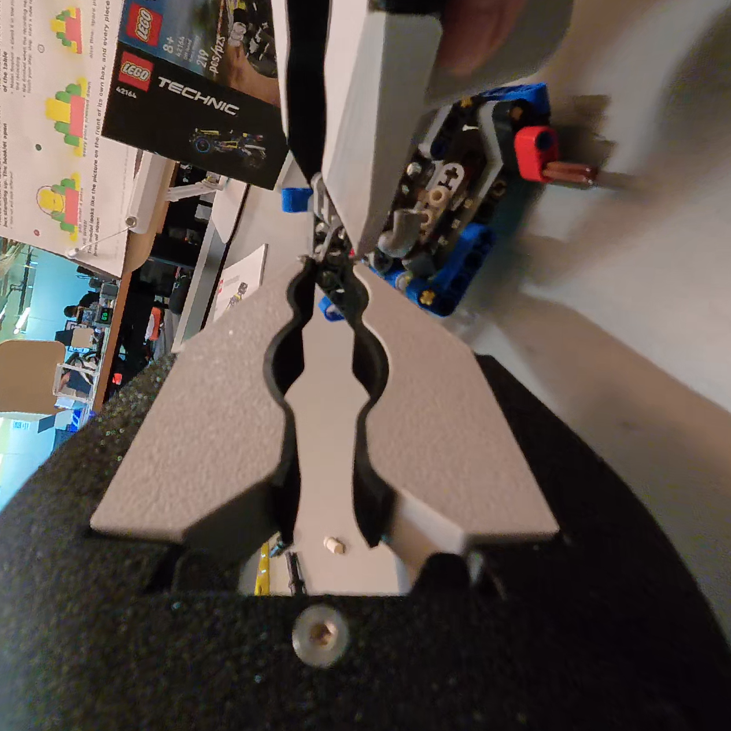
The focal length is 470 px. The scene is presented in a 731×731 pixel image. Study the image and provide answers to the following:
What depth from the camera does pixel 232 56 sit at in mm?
303

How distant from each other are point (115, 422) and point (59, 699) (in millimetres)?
41

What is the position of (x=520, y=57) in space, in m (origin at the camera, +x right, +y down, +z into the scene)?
(0.036, -0.074, 0.106)

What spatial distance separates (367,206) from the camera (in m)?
0.116

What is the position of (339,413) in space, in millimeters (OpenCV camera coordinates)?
(-15, 21, 240)

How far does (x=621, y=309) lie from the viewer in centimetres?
12.4

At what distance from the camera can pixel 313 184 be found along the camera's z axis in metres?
0.147

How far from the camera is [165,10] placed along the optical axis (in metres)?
0.273

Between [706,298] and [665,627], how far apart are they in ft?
0.252

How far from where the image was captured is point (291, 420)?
82 millimetres

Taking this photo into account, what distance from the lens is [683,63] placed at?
0.116 m

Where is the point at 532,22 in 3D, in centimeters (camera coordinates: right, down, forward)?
(3.8, -8.0, 10.2)

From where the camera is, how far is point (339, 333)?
252 mm

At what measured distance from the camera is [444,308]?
0.160 meters

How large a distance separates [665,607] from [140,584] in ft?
0.210
